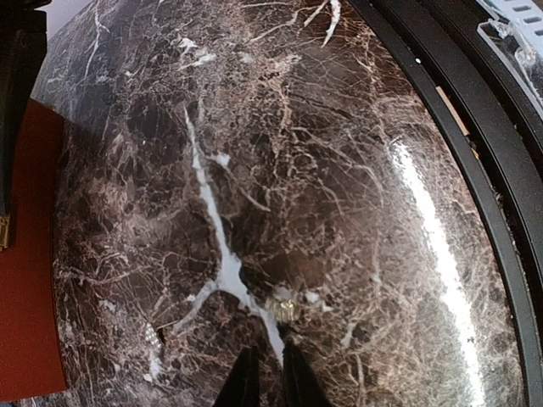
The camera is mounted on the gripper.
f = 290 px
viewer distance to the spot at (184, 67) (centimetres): 17.4
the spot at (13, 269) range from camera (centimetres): 14.1
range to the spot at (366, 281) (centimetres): 10.9
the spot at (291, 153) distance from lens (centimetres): 13.3
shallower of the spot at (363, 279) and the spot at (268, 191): spot at (363, 279)
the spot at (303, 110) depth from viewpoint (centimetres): 13.7
